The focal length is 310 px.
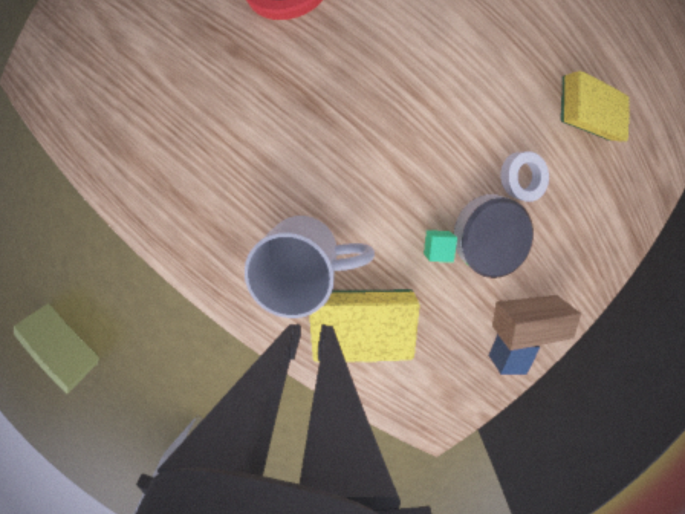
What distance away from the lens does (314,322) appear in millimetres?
309

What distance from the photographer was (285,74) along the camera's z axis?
0.268 meters

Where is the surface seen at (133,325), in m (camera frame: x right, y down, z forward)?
(-0.902, 0.292, 1.095)

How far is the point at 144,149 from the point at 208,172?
0.093m

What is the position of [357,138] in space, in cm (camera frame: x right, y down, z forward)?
(1.4, -11.7, 28.7)

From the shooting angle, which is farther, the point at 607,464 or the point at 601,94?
the point at 607,464

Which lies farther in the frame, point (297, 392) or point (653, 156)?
point (297, 392)

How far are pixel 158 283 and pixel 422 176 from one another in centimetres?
109.0

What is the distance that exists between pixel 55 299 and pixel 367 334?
169.1cm

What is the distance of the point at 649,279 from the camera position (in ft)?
1.542

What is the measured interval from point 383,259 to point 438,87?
0.623 ft

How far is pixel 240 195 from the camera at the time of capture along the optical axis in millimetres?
307

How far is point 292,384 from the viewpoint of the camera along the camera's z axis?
1.150 metres

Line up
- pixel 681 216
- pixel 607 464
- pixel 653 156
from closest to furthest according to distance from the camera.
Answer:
1. pixel 653 156
2. pixel 607 464
3. pixel 681 216

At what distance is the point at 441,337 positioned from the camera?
0.354 meters

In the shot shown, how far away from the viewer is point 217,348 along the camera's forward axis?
1.107 metres

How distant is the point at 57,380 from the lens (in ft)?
2.949

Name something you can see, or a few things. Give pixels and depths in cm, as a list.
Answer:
- mug (298,266): 32.5 cm
- block (439,245): 29.1 cm
- sponge (370,323): 30.9 cm
- can (494,236): 27.8 cm
